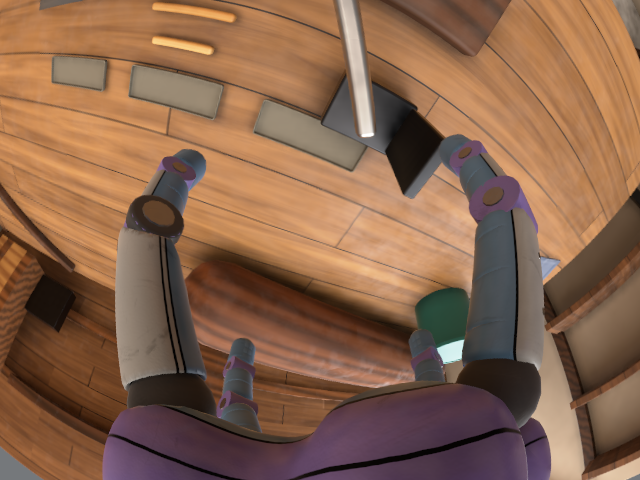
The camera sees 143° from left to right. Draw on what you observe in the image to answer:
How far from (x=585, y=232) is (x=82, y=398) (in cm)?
187.4

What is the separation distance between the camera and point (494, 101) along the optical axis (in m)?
0.280

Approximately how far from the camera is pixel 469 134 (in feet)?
1.061

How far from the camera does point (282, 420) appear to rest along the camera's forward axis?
969mm

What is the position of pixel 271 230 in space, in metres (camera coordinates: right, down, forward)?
(-0.091, -0.018, 0.474)

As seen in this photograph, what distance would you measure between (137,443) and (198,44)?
377mm

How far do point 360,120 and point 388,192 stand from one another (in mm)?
233

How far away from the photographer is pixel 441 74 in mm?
268

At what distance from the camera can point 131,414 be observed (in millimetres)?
31

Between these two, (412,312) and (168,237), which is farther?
(412,312)

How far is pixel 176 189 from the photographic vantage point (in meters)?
0.095

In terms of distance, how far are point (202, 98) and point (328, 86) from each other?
177mm

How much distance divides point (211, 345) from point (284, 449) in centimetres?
48.7

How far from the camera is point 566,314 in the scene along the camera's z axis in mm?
729

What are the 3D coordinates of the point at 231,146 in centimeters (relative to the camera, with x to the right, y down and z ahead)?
(-13.4, -14.2, 35.7)

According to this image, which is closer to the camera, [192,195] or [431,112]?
[431,112]

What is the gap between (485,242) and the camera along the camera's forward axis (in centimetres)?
6.6

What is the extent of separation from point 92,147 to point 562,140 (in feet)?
2.898

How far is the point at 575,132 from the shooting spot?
10.87 inches

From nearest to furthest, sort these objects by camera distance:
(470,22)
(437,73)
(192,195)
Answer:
(470,22), (437,73), (192,195)

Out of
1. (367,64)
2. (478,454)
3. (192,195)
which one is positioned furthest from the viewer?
(192,195)

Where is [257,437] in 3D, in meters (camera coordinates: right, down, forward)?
(-0.014, 0.043, 0.043)

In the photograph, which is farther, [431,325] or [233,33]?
[431,325]
